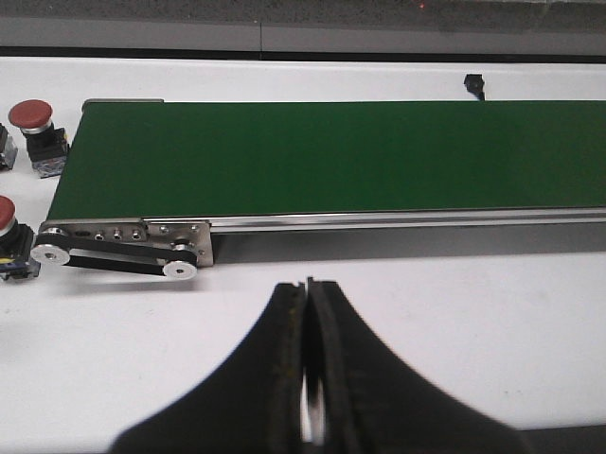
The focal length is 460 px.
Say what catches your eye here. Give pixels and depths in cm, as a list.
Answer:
- pulley drive (124, 256): 37.9 cm

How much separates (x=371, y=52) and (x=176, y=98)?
11.00 inches

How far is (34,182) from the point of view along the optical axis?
1.590 ft

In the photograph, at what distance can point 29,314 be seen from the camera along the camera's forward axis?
391 millimetres

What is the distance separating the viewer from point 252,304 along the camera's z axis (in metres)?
0.41

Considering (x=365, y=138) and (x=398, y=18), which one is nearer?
(x=365, y=138)

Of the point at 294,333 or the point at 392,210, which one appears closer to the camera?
the point at 294,333

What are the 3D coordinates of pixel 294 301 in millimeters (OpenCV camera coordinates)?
(-2, 22, 108)

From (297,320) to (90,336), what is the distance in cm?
34.2

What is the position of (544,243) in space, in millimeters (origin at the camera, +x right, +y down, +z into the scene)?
(243, 38, 471)

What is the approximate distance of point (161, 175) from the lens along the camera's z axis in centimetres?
40.8

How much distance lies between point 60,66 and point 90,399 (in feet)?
1.46

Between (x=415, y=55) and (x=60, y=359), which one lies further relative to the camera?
(x=415, y=55)

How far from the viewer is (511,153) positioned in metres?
0.45

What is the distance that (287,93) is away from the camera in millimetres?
606

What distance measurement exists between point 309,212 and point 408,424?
33.0 centimetres

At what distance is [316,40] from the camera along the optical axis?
0.64 m

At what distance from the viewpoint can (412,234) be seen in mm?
470
